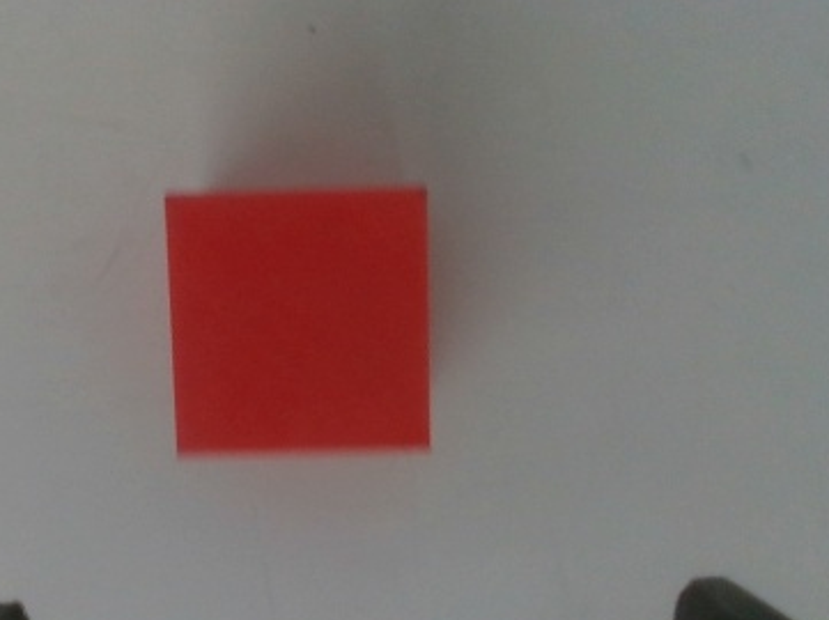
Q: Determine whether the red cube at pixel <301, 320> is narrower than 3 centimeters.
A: No.
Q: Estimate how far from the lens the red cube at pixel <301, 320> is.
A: Approx. 18.7 centimeters.
